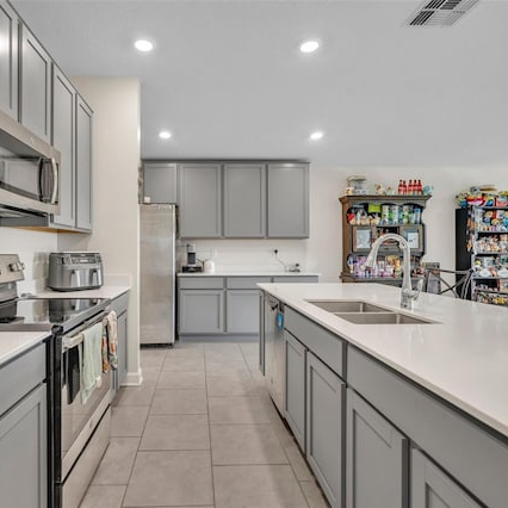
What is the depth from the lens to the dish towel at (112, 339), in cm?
212.9
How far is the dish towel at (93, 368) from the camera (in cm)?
173.1
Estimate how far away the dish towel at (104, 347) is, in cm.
200.6
